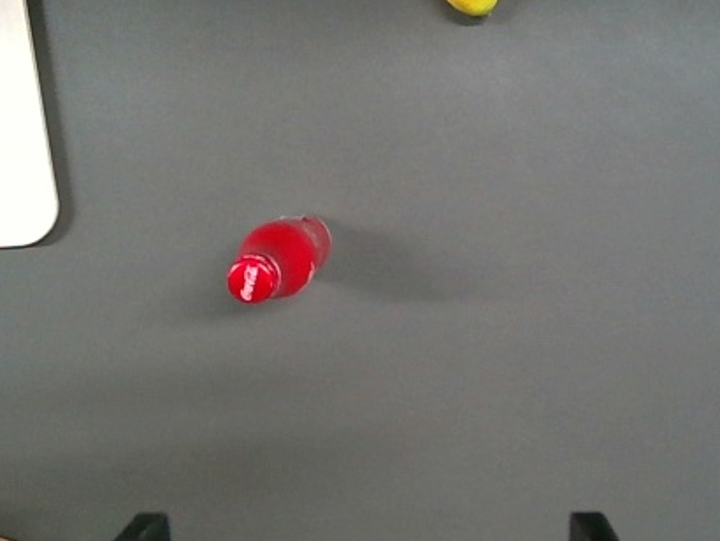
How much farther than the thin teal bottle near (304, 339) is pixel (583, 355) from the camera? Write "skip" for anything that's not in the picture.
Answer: skip
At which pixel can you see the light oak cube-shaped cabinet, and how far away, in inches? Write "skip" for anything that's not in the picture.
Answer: skip
